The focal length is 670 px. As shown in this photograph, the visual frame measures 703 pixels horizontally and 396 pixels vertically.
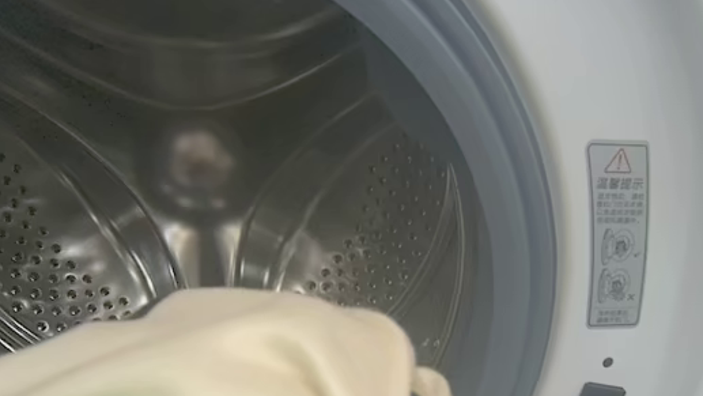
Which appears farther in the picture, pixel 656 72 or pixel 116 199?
pixel 116 199

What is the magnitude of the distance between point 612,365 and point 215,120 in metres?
0.395

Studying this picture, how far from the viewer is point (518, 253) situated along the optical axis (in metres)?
0.268

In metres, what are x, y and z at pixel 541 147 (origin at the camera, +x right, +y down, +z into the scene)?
(0.074, -0.019, 0.265)

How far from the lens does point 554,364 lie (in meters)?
0.289

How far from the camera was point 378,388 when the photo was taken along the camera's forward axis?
85mm

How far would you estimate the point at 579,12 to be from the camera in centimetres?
25.3

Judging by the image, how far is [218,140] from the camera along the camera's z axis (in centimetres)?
58.5

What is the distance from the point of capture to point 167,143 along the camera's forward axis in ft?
1.911

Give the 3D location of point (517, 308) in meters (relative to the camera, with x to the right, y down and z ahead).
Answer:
(0.069, 0.046, 0.275)

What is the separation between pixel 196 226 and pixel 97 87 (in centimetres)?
13.4

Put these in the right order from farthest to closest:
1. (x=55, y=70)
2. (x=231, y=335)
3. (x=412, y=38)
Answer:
(x=55, y=70), (x=412, y=38), (x=231, y=335)

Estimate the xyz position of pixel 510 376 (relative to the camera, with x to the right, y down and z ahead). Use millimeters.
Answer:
(69, 78, 281)

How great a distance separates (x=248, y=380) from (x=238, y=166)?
1.702ft

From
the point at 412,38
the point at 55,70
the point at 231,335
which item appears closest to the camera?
the point at 231,335

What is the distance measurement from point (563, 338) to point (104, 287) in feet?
1.522

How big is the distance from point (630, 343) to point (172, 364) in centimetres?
25.8

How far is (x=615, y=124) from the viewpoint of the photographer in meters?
0.266

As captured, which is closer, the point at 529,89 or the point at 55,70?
the point at 529,89

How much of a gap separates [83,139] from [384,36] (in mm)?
408

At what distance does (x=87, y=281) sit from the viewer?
0.617m

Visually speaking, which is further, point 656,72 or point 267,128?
point 267,128

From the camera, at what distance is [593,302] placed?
0.931 feet
